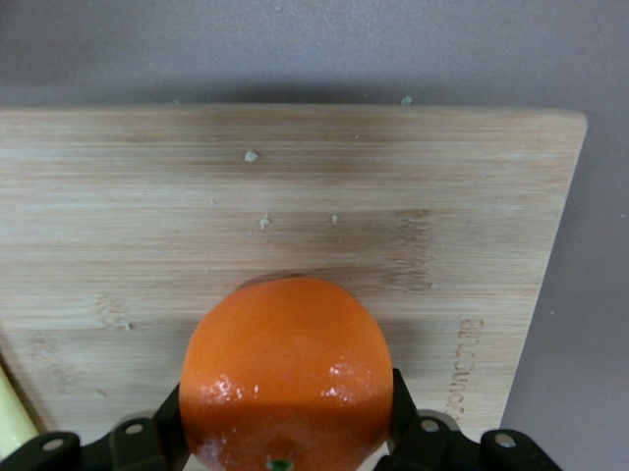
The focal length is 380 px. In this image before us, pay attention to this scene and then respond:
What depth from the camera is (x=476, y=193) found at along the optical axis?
0.449 feet

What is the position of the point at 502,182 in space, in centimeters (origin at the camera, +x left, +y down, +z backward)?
(-6.6, -2.1, -13.5)

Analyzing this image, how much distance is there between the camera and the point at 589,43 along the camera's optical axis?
0.426ft

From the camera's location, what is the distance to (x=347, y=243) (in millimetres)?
145

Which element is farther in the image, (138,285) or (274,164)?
(138,285)

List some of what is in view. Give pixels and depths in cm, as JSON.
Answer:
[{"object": "wooden cutting board", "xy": [295, 196], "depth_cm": 13.7}, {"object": "orange", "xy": [285, 368], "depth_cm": 10.8}]

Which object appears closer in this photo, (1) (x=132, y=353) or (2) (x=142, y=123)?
(2) (x=142, y=123)

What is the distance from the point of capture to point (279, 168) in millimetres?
133

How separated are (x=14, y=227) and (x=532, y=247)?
19.8cm

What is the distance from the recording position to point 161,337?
16.4 centimetres

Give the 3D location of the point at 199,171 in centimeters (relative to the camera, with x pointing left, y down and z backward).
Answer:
(4.2, -2.4, -13.3)

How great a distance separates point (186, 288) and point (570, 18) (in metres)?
0.169

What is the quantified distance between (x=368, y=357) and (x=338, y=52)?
102mm

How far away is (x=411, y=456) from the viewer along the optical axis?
0.094 m

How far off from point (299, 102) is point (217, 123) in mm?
31

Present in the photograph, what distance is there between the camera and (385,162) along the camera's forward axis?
0.132 m

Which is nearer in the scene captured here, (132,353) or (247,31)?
(247,31)

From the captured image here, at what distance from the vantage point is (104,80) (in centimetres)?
13.3
